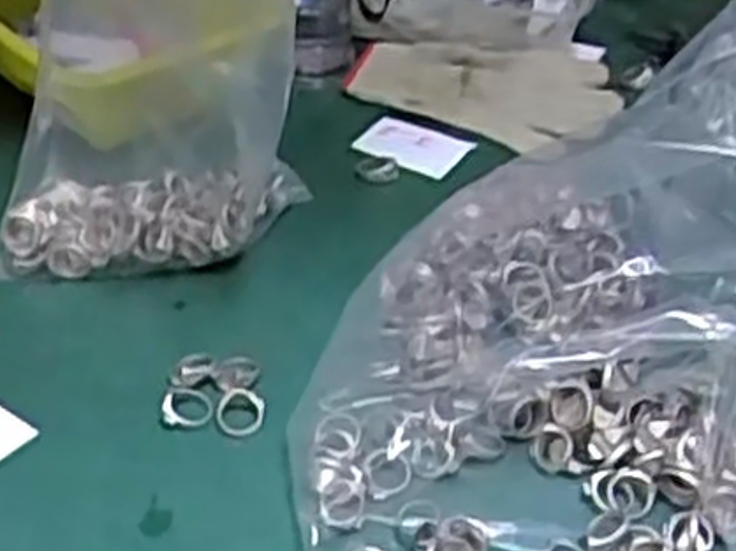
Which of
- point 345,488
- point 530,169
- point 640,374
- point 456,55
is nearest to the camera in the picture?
point 345,488

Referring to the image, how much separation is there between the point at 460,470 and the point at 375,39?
49.4 centimetres

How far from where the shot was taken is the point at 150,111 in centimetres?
75.2

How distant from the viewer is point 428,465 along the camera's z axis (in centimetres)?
59.4

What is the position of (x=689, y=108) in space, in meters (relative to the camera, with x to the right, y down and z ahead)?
(0.169, -0.087, 0.639)

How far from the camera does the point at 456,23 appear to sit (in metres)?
0.966

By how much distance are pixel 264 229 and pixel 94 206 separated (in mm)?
109

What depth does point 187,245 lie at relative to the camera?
0.728 metres

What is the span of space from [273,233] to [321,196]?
0.168 ft

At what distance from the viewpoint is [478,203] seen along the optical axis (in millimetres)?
716

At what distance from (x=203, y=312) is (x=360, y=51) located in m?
0.358

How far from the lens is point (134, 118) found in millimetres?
754

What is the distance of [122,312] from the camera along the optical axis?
2.301 feet

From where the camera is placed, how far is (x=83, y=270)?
73.0cm

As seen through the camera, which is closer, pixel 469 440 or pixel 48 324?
pixel 469 440

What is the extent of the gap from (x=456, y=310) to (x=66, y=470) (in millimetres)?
230

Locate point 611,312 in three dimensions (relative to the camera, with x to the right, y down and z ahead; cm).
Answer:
(13.9, 2.2, 68.1)

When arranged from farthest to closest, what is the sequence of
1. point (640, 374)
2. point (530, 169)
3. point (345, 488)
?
point (530, 169) > point (640, 374) > point (345, 488)

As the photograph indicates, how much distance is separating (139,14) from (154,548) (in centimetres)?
56.6

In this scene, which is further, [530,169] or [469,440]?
[530,169]

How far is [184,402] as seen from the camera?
63.4 centimetres

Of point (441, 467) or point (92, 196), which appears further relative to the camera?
point (92, 196)

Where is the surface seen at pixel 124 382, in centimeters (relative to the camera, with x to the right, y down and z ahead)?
(-13.3, 5.9, 65.0)
